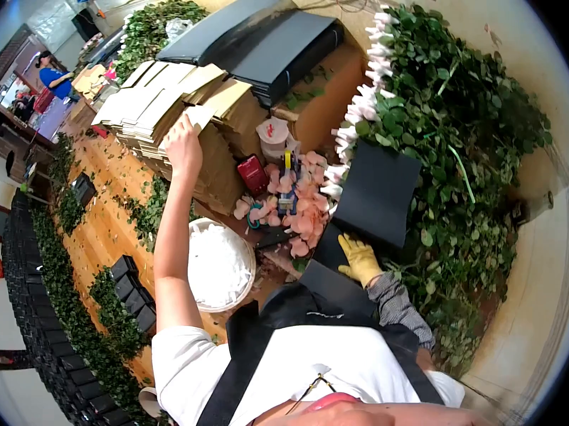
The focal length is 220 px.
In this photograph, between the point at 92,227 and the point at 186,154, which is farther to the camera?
the point at 92,227

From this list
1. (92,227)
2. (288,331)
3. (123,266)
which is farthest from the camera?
(92,227)

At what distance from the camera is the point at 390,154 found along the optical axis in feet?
1.919

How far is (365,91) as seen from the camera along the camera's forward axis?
616mm

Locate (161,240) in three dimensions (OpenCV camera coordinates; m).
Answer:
(-0.246, 0.056, 0.386)

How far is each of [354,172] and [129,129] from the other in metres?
0.668

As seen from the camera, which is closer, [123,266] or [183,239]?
[183,239]

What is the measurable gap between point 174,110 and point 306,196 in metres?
0.498

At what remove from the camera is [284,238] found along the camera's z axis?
2.392ft

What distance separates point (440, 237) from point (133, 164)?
8.805ft

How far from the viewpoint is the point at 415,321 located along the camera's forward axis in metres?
0.396

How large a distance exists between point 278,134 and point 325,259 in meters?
0.422

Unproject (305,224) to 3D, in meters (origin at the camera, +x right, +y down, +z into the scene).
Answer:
(0.069, 0.039, 0.715)

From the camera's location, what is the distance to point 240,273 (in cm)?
119.3

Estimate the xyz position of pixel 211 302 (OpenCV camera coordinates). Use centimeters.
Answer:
(-41.7, 53.0, 115.6)

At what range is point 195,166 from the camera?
16.23 inches

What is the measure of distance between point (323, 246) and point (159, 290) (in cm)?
49.8

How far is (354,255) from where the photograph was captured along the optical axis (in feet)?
1.918

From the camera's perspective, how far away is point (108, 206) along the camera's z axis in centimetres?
187.1

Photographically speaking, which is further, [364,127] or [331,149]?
[331,149]

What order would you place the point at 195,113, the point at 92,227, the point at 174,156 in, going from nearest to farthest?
the point at 174,156, the point at 195,113, the point at 92,227

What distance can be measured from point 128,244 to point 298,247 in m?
1.889

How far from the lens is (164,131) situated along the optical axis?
0.475 metres
